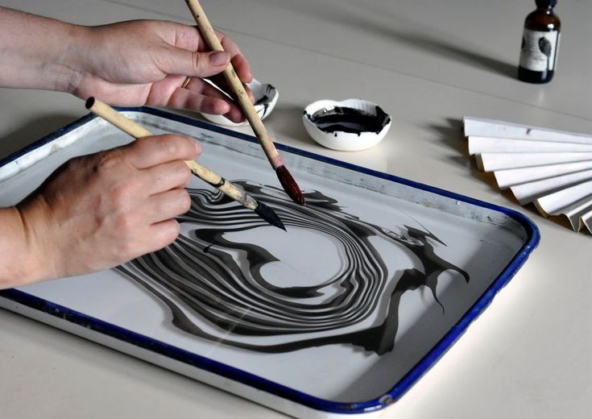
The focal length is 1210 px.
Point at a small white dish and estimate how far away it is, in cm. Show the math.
Location: (346, 124)
Endpoints: (303, 121), (390, 126)
Size in the image = sqrt((390 - 303)^2 + (126 - 121)^2) = 87 px
True size ≈ 8.7 cm
Distance from the camera = focal length * true size / size in the image = 1210 * 8.7 / 87 = 121.0 cm
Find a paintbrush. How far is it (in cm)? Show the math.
Location: (191, 163)
Endpoints: (88, 99), (284, 228)
Size in the image = sqrt((284 - 88)^2 + (228 - 99)^2) = 235 px
True size ≈ 18.2 cm
Distance from the camera = focal length * true size / size in the image = 1210 * 18.2 / 235 = 93.7 cm
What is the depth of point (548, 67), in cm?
132.8
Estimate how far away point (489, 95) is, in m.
1.320
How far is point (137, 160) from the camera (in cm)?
90.0
